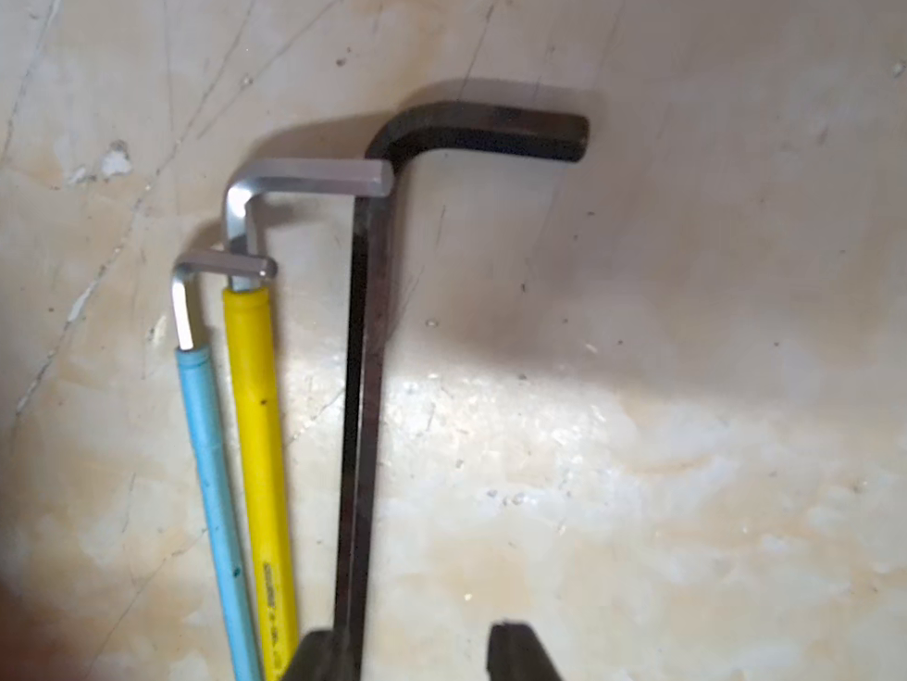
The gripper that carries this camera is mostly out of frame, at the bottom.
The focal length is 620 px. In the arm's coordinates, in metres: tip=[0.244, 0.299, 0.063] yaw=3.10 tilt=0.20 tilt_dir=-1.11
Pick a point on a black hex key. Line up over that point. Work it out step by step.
Black hex key: at (357, 401)
Spot straight below the gripper: (434, 484)
Error right in the image ~ -0.017 m
Error up in the image ~ 0.021 m
Image right, in the arm's axes = (cos(yaw), sin(yaw)) = (cos(3.10), sin(3.10)) = (-0.999, 0.042)
Image up, in the arm's axes = (-sin(yaw), cos(yaw)) = (-0.042, -0.999)
Move = error right * image right + error up * image up = -0.017 * (-0.999, 0.042) + 0.021 * (-0.042, -0.999) = (0.016, -0.022) m
Target = tip + move = (0.244, 0.299) + (0.016, -0.022) = (0.260, 0.277) m
Distance to move = sqrt(0.016**2 + (-0.022)**2) = 0.027 m
Lined up before the move (within 0.02 m)? 0.027 >= 0.02, so no
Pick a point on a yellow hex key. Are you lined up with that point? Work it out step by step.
Yellow hex key: at (262, 449)
Spot straight below the gripper: (434, 484)
Error right in the image ~ -0.038 m
Error up in the image ~ 0.010 m
Image right, in the arm's axes = (cos(yaw), sin(yaw)) = (cos(3.10), sin(3.10)) = (-0.999, 0.042)
Image up, in the arm's axes = (-sin(yaw), cos(yaw)) = (-0.042, -0.999)
Move = error right * image right + error up * image up = -0.038 * (-0.999, 0.042) + 0.010 * (-0.042, -0.999) = (0.038, -0.012) m
Target = tip + move = (0.244, 0.299) + (0.038, -0.012) = (0.282, 0.287) m
Distance to move = sqrt(0.038**2 + (-0.012)**2) = 0.040 m
Lined up (within 0.02 m)? 0.040 >= 0.02, so no
